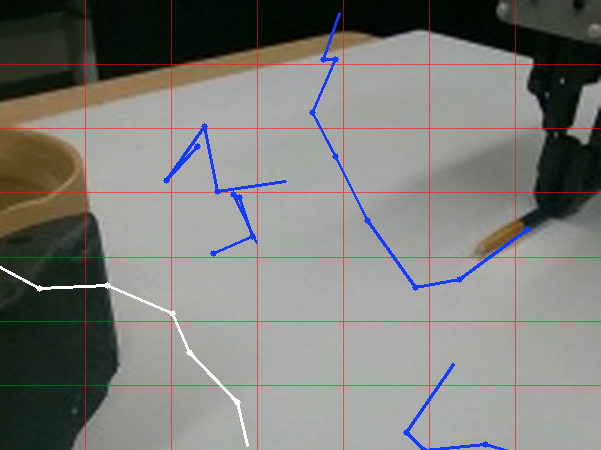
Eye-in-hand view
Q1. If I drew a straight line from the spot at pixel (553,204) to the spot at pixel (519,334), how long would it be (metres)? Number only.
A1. 0.119

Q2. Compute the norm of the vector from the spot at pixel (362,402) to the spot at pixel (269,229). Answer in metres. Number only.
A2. 0.129

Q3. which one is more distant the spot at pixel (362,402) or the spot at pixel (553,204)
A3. spot at pixel (553,204)

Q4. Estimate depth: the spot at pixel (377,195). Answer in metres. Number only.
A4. 0.381

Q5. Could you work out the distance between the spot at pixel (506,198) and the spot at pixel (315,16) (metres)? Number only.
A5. 1.259

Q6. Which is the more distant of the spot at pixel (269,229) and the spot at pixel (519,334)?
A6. spot at pixel (269,229)

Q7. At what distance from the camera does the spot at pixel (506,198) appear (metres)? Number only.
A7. 0.383

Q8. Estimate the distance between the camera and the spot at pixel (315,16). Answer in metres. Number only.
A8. 1.555

